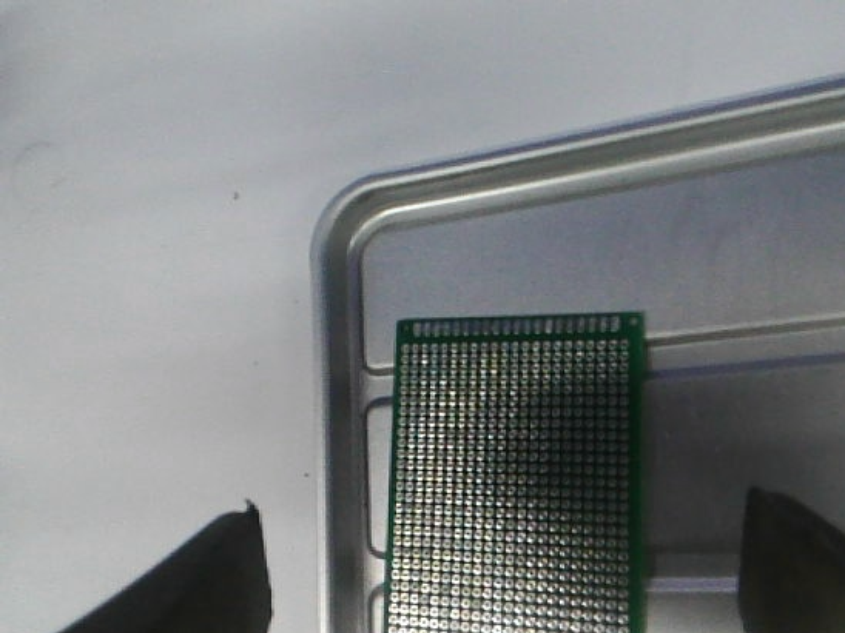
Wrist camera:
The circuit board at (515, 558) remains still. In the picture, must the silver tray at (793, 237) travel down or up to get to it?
down
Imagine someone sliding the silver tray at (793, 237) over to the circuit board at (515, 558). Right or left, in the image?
left
